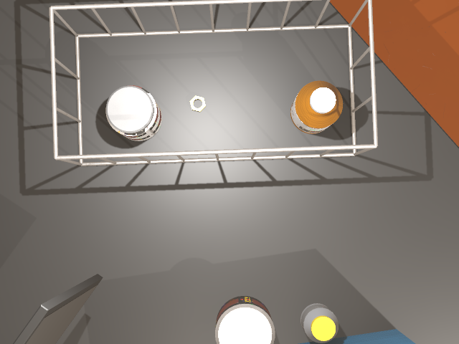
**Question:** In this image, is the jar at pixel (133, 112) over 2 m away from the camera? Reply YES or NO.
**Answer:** NO.

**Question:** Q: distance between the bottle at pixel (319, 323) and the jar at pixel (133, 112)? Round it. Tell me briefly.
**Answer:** Going straight from the bottle at pixel (319, 323) to the jar at pixel (133, 112) covers 0.3 m.

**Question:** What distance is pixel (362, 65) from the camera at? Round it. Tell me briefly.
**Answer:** The camera is separated from pixel (362, 65) by 1.3 m.

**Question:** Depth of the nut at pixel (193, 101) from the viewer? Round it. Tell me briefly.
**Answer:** In this image, the depth of the nut at pixel (193, 101) is roughly 1.3 m.

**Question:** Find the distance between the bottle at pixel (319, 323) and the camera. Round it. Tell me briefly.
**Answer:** The bottle at pixel (319, 323) sits 1.2 m from the camera.

